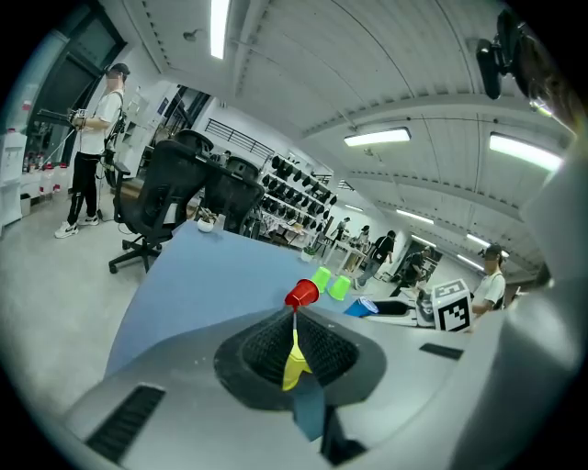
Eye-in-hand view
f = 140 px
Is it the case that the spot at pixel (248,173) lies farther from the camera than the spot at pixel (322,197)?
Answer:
no
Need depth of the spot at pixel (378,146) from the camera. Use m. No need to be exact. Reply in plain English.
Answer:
2.1 m or so.
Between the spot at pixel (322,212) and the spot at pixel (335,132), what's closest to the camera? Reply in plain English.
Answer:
It's the spot at pixel (335,132).
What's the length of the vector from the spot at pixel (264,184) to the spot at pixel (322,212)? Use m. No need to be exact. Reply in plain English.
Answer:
Somewhere around 1.7 m.
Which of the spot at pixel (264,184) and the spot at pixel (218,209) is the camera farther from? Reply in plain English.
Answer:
Farther: the spot at pixel (264,184)
